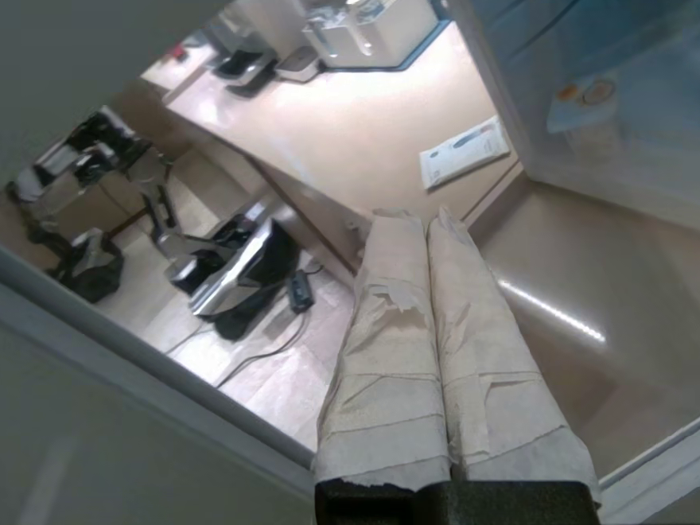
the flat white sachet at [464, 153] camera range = 0.739 m
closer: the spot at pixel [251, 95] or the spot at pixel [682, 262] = The spot at pixel [682, 262]
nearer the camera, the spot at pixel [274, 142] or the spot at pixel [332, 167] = The spot at pixel [332, 167]
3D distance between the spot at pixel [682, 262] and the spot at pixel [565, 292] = 0.105 m
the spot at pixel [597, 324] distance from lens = 0.455 m
